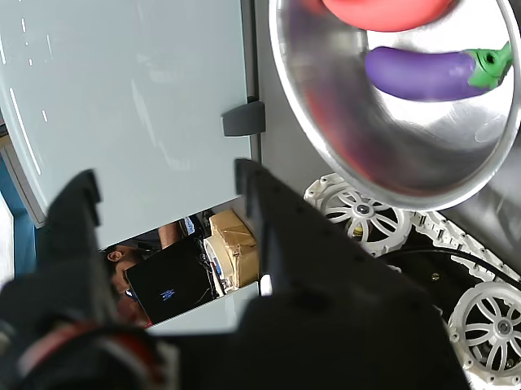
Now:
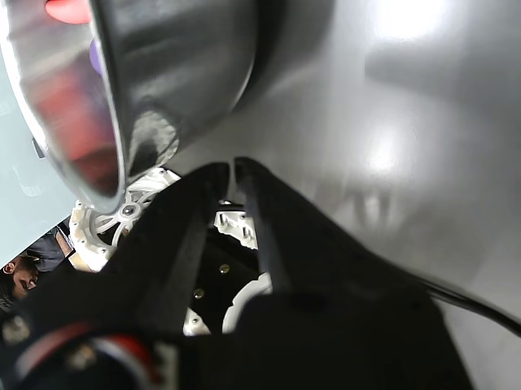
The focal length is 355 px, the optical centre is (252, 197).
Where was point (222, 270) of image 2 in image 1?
[434, 277]
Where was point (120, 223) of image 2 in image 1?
[353, 218]
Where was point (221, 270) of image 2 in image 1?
[433, 277]
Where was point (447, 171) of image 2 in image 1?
out of view
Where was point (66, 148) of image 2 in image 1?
[334, 139]
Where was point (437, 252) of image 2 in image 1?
out of view
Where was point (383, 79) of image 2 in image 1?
out of view
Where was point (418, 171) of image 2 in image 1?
out of view
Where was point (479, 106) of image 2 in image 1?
out of view
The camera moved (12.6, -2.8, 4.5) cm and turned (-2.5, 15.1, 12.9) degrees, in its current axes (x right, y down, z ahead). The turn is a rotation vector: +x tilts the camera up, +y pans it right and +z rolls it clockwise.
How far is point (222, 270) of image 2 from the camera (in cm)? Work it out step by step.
Match in image 1: (434, 277)
Lens distortion: too large to triangulate
Estimated depth ≈ 28.2 cm
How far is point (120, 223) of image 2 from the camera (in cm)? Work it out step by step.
Match in image 1: (353, 218)
Lens distortion: too large to triangulate
Estimated depth ≈ 29.2 cm
